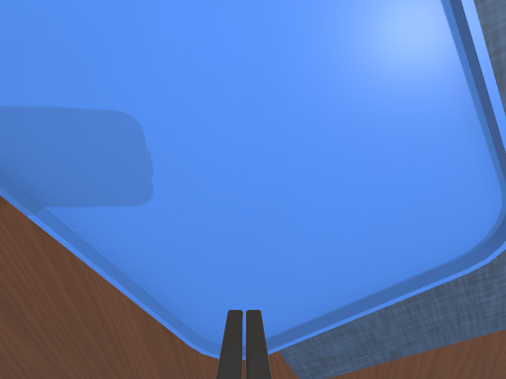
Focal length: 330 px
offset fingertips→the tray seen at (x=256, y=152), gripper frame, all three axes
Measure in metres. 0.006 meters to the right, 0.008 meters up and 0.102 meters forward, gripper frame.
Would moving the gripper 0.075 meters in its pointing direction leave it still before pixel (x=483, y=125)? Yes.
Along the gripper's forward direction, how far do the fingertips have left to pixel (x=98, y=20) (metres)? Roughly 0.103 meters.
